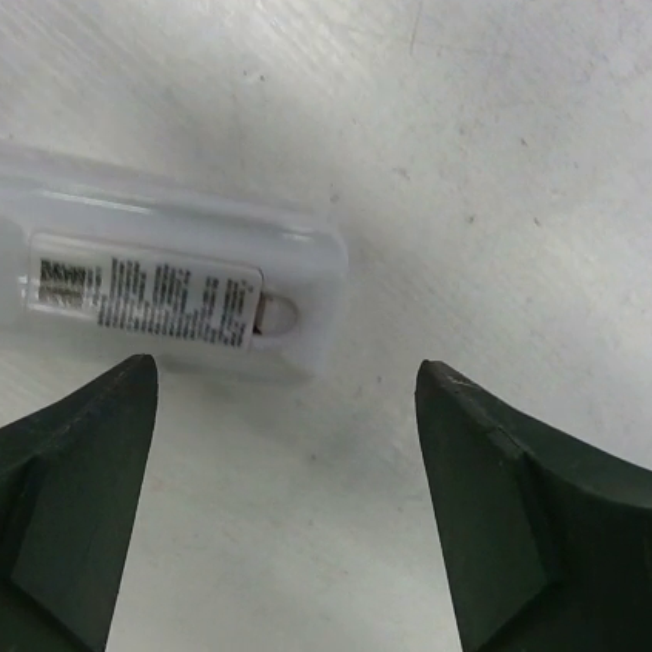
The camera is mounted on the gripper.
A grasp on the printed label requires a jaw opening of about 21 millimeters.
The distance from the camera to the printed label comes out to 149 millimeters.
Tip to tip, the printed label measures about 55 millimeters.
